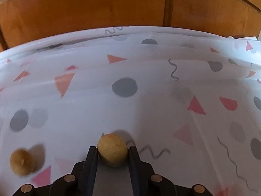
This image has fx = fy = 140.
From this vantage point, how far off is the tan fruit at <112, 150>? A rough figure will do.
Depth: 11 cm.
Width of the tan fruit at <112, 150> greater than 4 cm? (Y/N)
N
